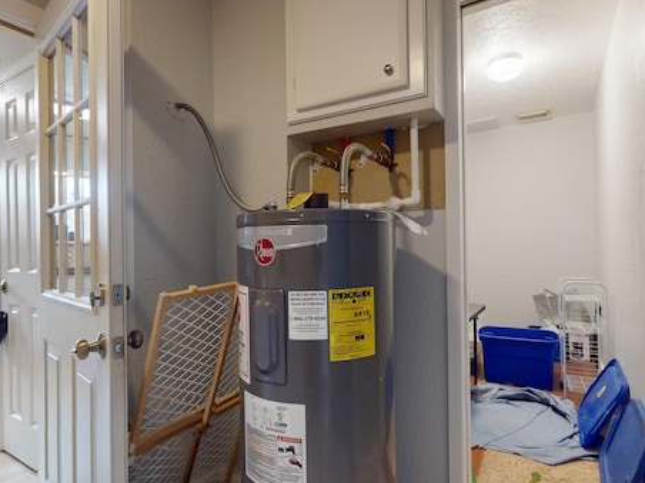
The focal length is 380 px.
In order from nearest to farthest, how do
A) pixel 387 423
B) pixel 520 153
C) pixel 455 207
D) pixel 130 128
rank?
pixel 387 423, pixel 455 207, pixel 130 128, pixel 520 153

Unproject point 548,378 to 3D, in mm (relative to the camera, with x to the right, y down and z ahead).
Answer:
(1779, 1078, 2919)

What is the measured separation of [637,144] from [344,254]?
5.63 ft

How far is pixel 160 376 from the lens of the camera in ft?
4.68

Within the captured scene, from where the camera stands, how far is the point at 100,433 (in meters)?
1.11

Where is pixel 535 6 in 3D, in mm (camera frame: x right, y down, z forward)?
(1167, -1286, 2043)

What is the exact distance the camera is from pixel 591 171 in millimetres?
3815

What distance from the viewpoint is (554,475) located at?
1.90m

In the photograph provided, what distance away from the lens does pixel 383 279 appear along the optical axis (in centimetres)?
106

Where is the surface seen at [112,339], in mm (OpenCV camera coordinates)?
(-587, 275, 1056)

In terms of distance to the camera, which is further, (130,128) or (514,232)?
(514,232)

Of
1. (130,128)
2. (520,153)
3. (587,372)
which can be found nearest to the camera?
(130,128)

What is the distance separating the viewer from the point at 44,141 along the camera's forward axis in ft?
5.00

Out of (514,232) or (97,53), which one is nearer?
(97,53)

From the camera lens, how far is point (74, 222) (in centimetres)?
134

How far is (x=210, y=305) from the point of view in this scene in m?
1.53

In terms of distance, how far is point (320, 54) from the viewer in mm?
1320

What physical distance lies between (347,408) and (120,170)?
925mm

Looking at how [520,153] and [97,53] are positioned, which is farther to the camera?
[520,153]

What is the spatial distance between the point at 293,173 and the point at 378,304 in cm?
59

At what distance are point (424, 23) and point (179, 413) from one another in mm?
1649

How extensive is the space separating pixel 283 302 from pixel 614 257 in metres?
2.61

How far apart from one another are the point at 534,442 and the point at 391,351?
1.74m
